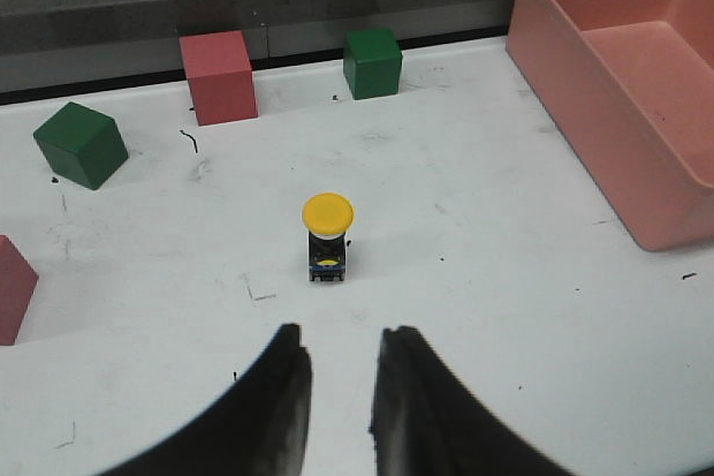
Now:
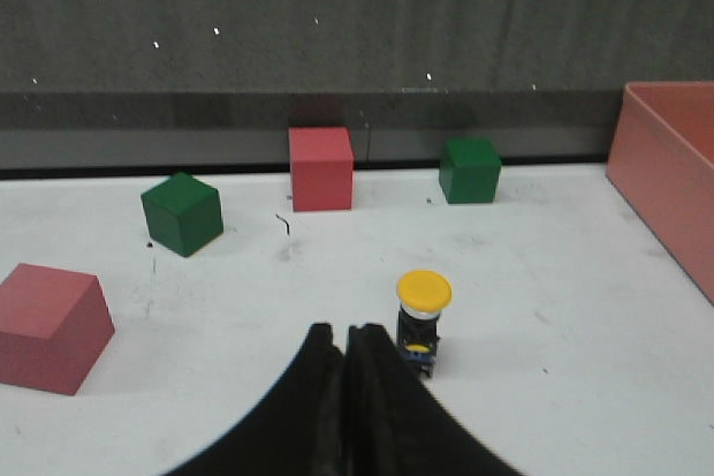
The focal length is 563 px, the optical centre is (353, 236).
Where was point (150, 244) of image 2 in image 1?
[55, 180]
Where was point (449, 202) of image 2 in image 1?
[355, 97]
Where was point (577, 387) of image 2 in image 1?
[470, 272]
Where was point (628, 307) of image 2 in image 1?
[518, 189]
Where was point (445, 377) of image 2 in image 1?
[355, 278]
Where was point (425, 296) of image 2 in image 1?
[330, 221]
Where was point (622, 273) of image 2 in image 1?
[515, 155]
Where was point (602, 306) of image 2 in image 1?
[495, 190]
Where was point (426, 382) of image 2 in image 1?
[339, 285]
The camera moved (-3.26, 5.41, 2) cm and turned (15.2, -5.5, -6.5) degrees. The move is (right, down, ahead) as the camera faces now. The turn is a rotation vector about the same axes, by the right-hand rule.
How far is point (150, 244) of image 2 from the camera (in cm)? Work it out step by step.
Same point in image 1: (55, 180)
Lens distortion: small
Without the rotation = (55, 180) rotated by (-15.2, 5.5, 6.5) degrees = (120, 300)
Parallax in y = 300 - 244 = 56 px
Pixels from centre = 300 - 236 = 64 px
Depth = (focal length * move down - pixels from centre * move ahead) / parallax = (563 * 5.41 - 64 * 2) / 56 = (3045.83 - 128) / 56 = 2917.83 / 56 = 52.1 cm
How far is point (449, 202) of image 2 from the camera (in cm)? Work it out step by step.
Same point in image 1: (355, 97)
Lens distortion: small
Without the rotation = (355, 97) rotated by (-15.2, 5.5, 6.5) degrees = (416, 253)
Parallax in y = 253 - 202 = 51 px
Pixels from centre = 253 - 236 = 17 px
Depth = (focal length * move down - pixels from centre * move ahead) / parallax = (563 * 5.41 - 17 * 2) / 51 = (3045.83 - 34) / 51 = 3011.83 / 51 = 59.1 cm
